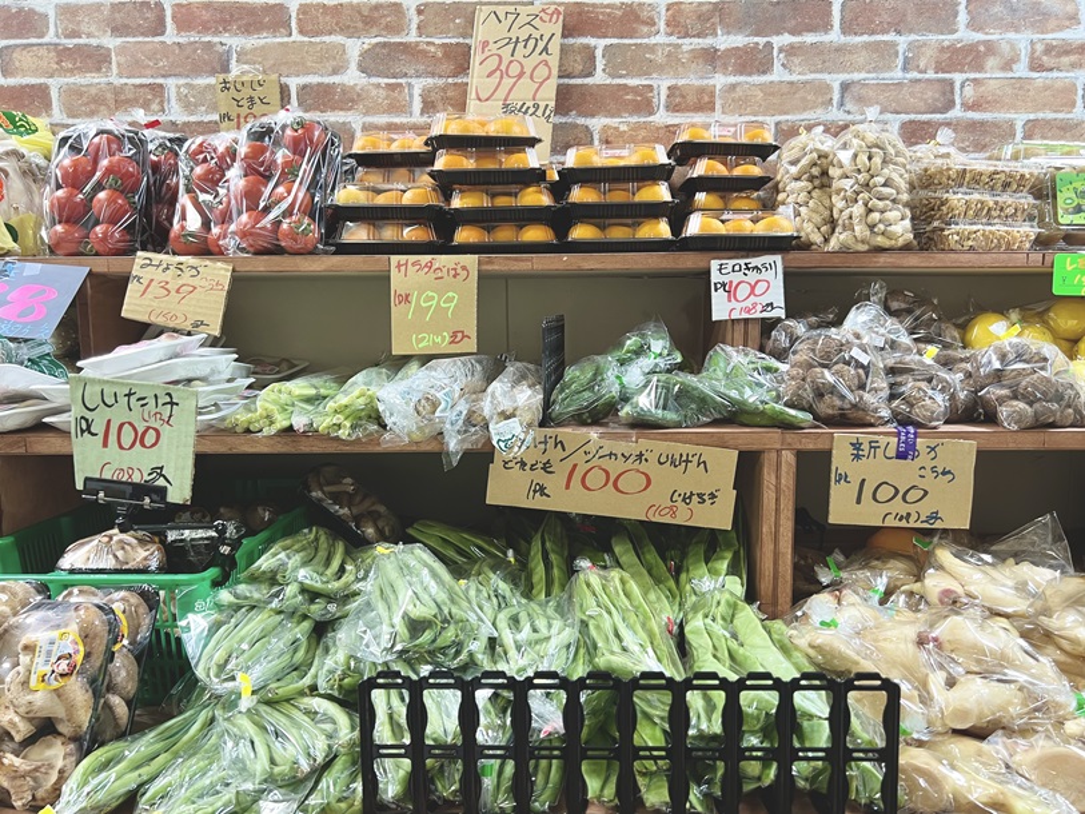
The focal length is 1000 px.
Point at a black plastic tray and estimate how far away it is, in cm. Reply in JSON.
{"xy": [736, 243], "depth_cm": 150.8}
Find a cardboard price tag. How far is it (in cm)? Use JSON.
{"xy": [617, 478], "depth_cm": 146.8}
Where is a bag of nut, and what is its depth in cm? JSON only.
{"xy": [870, 191], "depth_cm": 151.2}
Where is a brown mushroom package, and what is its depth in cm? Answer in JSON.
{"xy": [115, 553], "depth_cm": 146.8}
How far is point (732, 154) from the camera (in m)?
1.56
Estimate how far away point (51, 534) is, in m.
1.65
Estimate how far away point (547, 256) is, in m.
1.51
